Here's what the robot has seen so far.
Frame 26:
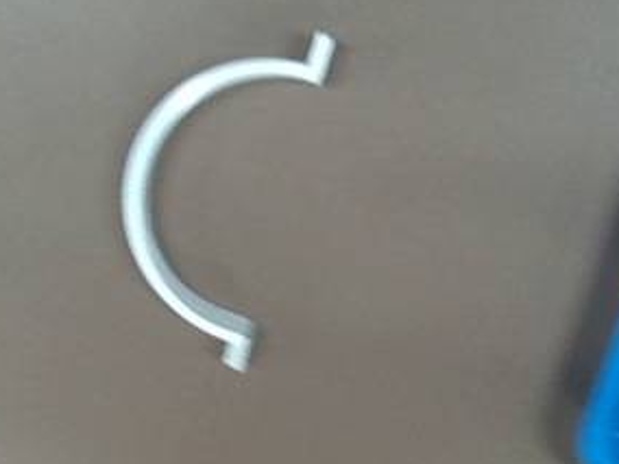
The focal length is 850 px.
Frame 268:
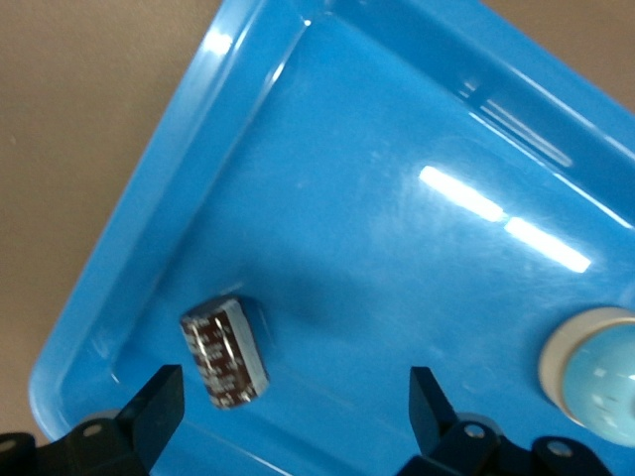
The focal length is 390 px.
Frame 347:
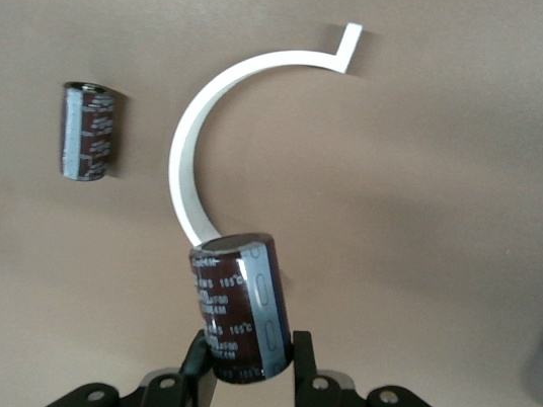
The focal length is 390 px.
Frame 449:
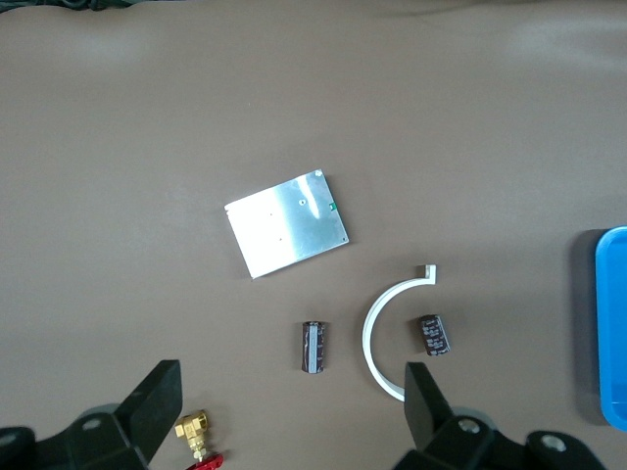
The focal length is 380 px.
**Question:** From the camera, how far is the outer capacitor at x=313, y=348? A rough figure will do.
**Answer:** I'd say 0.48 meters.

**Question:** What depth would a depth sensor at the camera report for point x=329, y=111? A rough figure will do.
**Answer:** 0.51 meters, roughly.

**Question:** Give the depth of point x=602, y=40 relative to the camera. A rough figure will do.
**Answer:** About 0.51 meters from the camera.

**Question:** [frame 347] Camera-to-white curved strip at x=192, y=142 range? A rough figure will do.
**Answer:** I'd estimate 0.27 meters.

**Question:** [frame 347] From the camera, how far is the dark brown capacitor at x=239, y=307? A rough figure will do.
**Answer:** It's roughly 0.12 meters from the lens.

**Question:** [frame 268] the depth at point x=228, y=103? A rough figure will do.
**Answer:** That's 0.16 meters.

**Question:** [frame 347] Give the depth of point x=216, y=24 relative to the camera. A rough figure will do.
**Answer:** 0.24 meters, roughly.

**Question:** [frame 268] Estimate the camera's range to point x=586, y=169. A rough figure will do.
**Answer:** Estimated at 0.17 meters.

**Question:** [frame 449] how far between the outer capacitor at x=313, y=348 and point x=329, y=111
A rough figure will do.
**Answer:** Estimated: 0.31 meters.

